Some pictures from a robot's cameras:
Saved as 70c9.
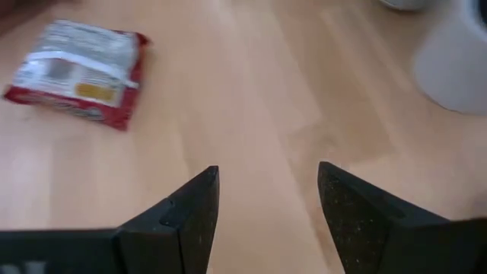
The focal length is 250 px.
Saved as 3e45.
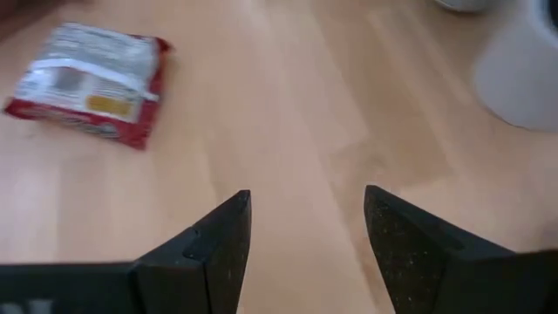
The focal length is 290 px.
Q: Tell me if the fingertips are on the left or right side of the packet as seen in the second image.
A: right
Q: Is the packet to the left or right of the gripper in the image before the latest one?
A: left
